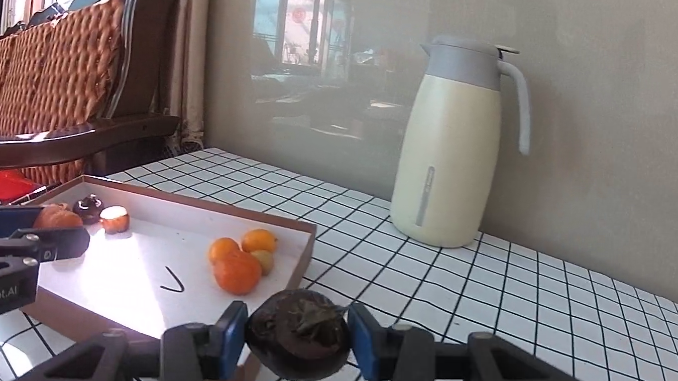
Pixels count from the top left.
Judging by the image, how wide do you think the orange seen at (236, 272) is?
[A] 2.2cm [B] 8.2cm [C] 4.3cm
[C]
Which object lies further away from the lens, the dark wrinkled fruit seen at (298, 333) or the orange seen at (236, 272)?
[A] the dark wrinkled fruit [B] the orange
[B]
